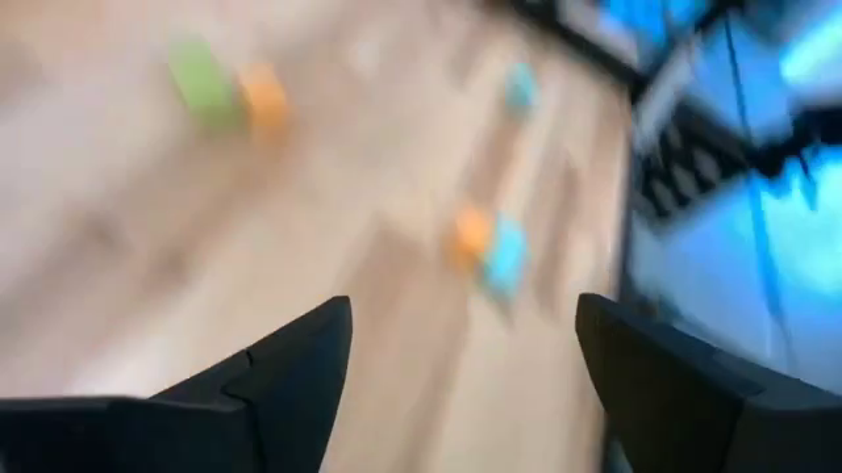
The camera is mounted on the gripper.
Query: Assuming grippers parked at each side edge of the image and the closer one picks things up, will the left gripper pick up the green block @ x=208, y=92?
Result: yes
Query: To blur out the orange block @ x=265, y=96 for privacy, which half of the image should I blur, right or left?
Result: left
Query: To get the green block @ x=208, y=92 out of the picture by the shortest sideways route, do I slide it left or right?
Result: left
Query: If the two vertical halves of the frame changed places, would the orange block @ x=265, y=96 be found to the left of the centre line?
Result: no
